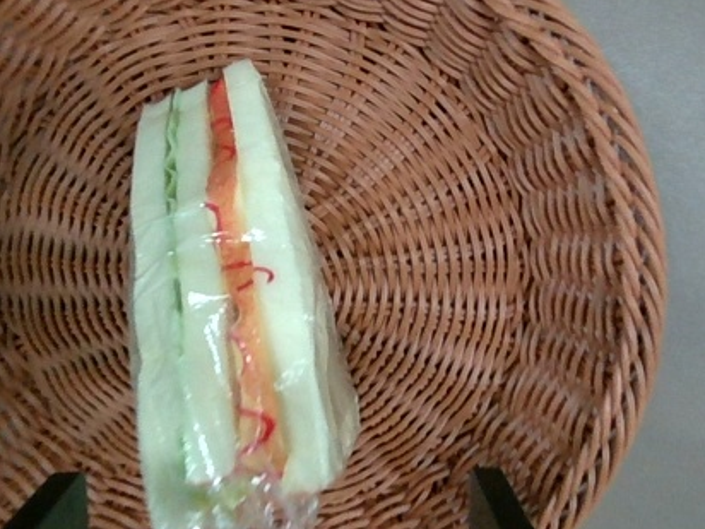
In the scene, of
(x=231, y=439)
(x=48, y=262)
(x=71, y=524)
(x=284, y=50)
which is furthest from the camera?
(x=48, y=262)

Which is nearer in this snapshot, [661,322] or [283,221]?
[283,221]

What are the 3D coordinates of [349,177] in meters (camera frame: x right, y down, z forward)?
(-0.001, -0.034, 0.254)

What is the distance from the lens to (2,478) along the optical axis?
0.27 meters

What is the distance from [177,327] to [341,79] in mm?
117

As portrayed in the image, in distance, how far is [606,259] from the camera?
0.23 metres

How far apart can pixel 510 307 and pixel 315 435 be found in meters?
0.12

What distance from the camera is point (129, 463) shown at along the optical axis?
290 mm

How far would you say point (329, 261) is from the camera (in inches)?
10.41

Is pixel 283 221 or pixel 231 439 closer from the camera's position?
pixel 231 439

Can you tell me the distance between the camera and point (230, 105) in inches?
8.61

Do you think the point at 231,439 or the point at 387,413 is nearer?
the point at 231,439

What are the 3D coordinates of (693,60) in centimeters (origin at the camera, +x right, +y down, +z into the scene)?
(13.8, -8.2, 25.7)

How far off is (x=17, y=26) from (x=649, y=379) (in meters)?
0.25

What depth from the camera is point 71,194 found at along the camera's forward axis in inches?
10.38

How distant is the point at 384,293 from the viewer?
10.52 inches

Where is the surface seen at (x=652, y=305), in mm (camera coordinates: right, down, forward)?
(101, 14, 221)

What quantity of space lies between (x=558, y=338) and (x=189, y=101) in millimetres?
162

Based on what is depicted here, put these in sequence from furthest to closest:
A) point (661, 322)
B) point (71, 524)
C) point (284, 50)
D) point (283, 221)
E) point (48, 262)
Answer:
point (48, 262), point (284, 50), point (661, 322), point (283, 221), point (71, 524)

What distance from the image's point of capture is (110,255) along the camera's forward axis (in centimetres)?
27.0

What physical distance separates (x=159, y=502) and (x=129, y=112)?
151 mm

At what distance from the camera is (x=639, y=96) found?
0.26 m

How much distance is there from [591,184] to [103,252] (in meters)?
0.19
